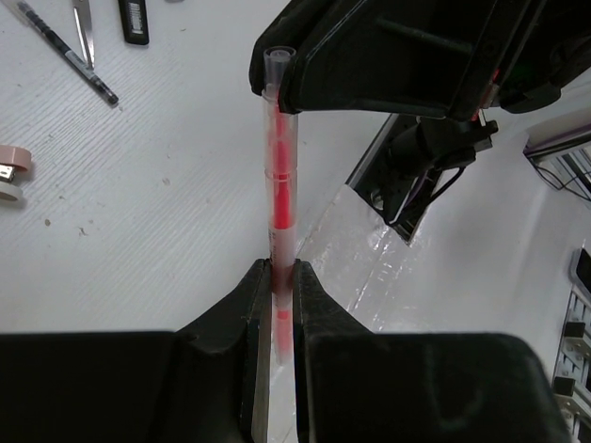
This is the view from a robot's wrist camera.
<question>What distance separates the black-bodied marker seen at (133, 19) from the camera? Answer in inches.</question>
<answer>Approximately 15 inches.</answer>
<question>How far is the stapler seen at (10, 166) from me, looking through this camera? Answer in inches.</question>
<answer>Approximately 12 inches.</answer>
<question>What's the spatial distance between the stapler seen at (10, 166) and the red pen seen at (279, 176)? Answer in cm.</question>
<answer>Approximately 29 centimetres.</answer>
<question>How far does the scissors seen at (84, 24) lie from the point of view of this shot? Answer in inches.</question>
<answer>Approximately 14 inches.</answer>
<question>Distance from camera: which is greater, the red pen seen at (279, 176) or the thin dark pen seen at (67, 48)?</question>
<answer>The thin dark pen.</answer>
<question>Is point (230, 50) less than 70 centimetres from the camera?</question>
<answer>Yes.</answer>
